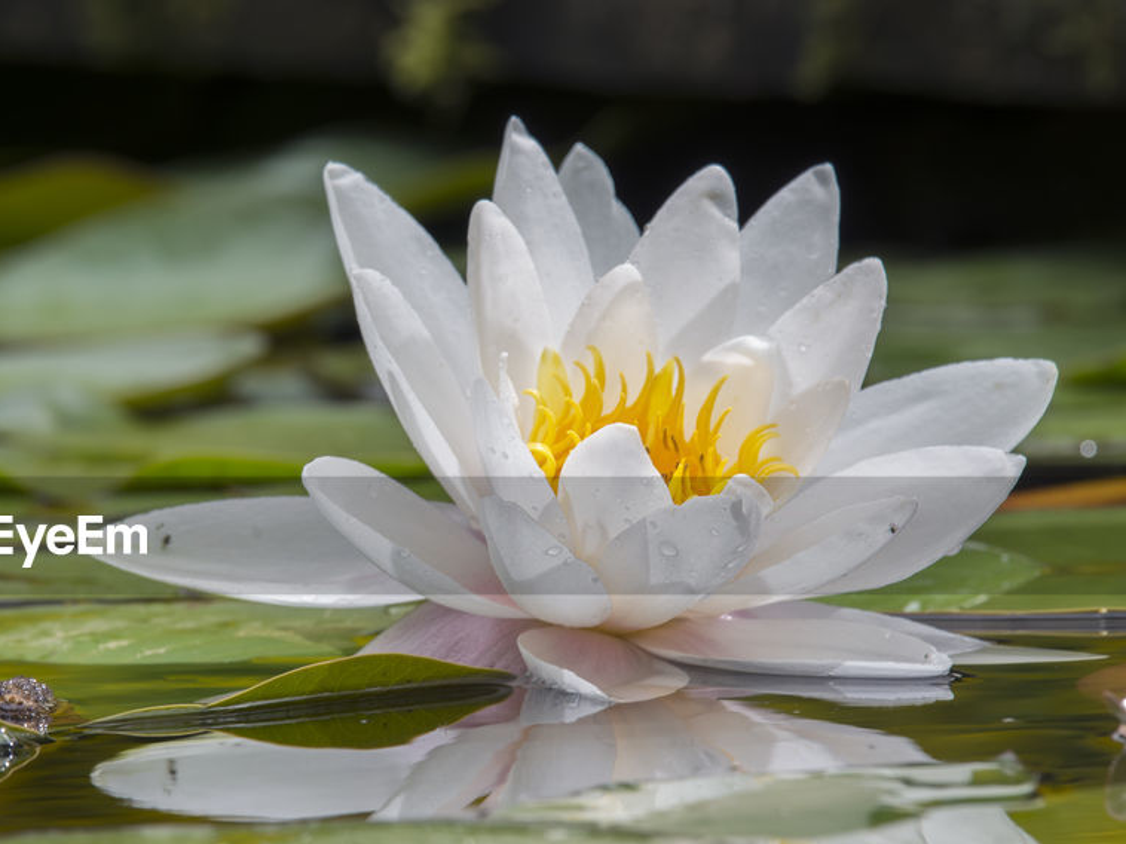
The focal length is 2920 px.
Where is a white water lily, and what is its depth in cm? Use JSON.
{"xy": [635, 440], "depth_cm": 39.1}
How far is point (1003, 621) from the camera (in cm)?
45.4
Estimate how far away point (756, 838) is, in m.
0.34
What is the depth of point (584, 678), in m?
0.41
